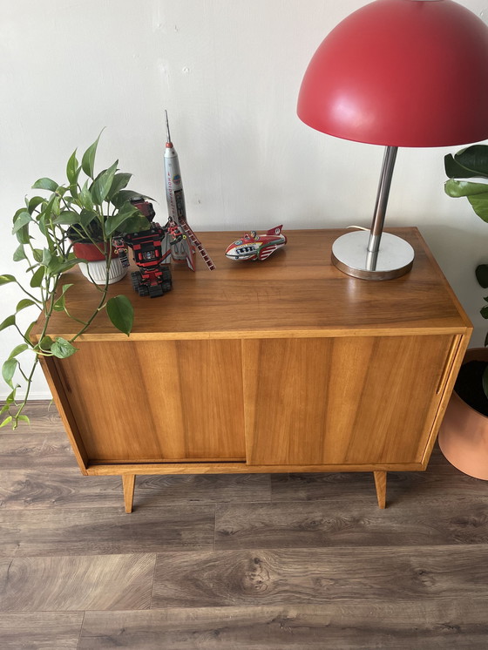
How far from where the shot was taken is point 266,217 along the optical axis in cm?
141

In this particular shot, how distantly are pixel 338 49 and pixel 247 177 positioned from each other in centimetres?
51

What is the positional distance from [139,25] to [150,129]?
229 mm

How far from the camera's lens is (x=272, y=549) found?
1.39m

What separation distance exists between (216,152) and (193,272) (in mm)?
338

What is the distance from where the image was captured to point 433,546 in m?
1.38

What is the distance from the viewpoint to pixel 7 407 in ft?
3.80

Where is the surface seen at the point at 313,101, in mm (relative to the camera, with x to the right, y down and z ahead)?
(126, -406, 878)

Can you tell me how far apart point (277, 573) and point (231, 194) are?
1.06 metres

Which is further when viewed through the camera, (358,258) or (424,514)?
(424,514)

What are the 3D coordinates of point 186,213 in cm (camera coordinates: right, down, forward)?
(-17, -33, 141)

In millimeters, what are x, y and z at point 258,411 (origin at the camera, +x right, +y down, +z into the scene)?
(35, 214, 1193)

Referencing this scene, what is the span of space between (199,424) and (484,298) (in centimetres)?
96

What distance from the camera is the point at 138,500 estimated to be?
1.53 metres

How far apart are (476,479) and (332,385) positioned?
2.50 feet

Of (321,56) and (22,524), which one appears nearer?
(321,56)

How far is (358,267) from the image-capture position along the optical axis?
116 centimetres

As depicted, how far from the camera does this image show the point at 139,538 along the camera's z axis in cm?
143

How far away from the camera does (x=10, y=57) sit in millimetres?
1159

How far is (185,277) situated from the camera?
1.21m

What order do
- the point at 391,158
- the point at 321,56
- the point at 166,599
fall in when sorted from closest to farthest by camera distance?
1. the point at 321,56
2. the point at 391,158
3. the point at 166,599

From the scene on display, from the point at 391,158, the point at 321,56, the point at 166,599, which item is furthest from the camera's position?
the point at 166,599

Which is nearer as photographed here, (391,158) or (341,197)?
(391,158)
